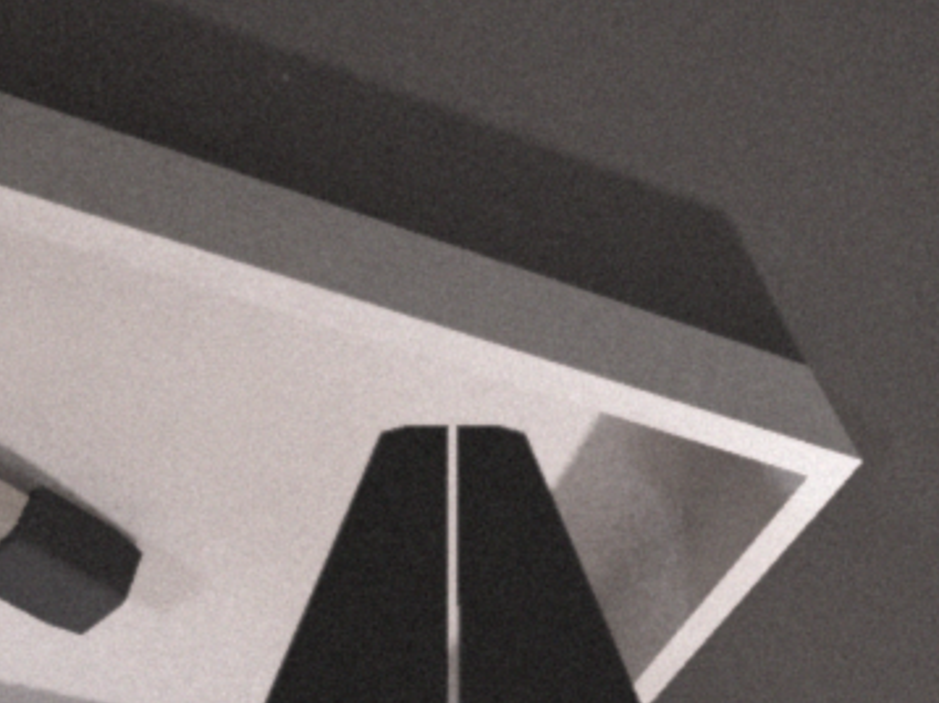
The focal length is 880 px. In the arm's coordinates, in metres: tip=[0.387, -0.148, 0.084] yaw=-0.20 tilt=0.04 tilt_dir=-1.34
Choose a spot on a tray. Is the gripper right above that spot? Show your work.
Tray: at (182, 421)
Where the gripper would land: (448, 240)
Offset right in the picture: about -0.042 m
Offset up in the picture: about -0.031 m
Picture right, in the arm's axes = (cos(yaw), sin(yaw)) = (cos(-0.20), sin(-0.20)) = (0.980, -0.199)
Picture up, in the arm's axes = (-sin(yaw), cos(yaw)) = (0.199, 0.980)
Move = offset right * picture right + offset up * picture up = -0.042 * (0.980, -0.199) + (-0.031) * (0.199, 0.980) = (-0.047, -0.022) m
Target = tip + move = (0.387, -0.148) + (-0.047, -0.022) = (0.340, -0.170) m
Length of the move = sqrt((-0.047)^2 + (-0.022)^2) = 0.052 m
Lined up (within 0.02 m)? 0.052 >= 0.02, so no
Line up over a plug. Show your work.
Plug: at (22, 544)
Where the gripper would land: (448, 240)
Offset right in the picture: about -0.066 m
Offset up in the picture: about -0.045 m
Picture right, in the arm's axes = (cos(yaw), sin(yaw)) = (cos(-0.20), sin(-0.20)) = (0.980, -0.199)
Picture up, in the arm's axes = (-sin(yaw), cos(yaw)) = (0.199, 0.980)
Move = offset right * picture right + offset up * picture up = -0.066 * (0.980, -0.199) + (-0.045) * (0.199, 0.980) = (-0.074, -0.031) m
Target = tip + move = (0.387, -0.148) + (-0.074, -0.031) = (0.313, -0.179) m
Length of the move = sqrt((-0.074)^2 + (-0.031)^2) = 0.080 m
Lined up before moving (within 0.02 m)? 0.080 >= 0.02, so no
